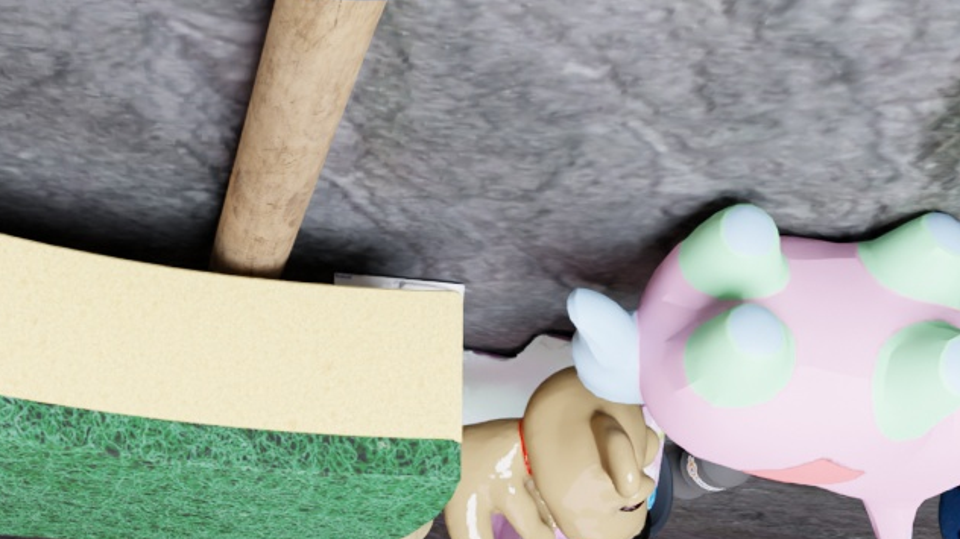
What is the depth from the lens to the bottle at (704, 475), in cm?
91.3
